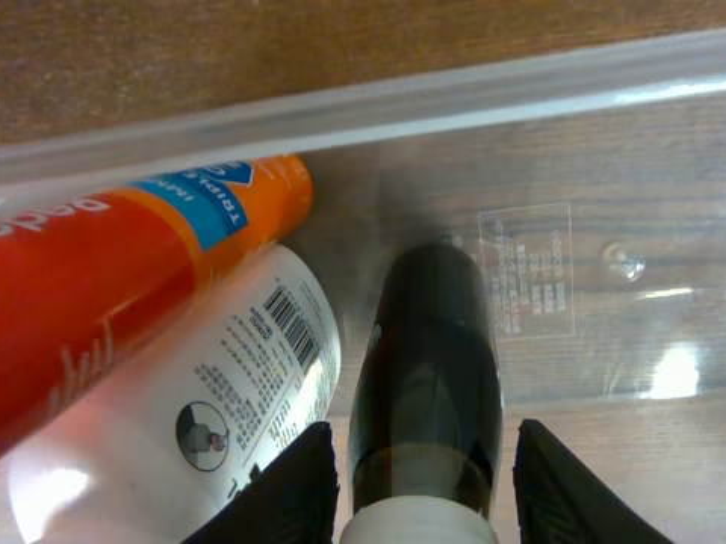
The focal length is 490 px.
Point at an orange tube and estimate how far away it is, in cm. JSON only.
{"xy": [70, 278], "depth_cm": 6.3}
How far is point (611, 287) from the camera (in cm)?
16.9
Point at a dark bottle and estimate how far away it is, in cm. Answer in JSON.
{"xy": [425, 420], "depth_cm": 7.6}
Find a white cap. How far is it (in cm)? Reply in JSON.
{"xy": [416, 520], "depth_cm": 6.3}
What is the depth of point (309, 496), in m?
0.08
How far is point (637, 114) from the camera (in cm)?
14.7
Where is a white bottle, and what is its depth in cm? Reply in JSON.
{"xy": [130, 470], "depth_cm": 8.1}
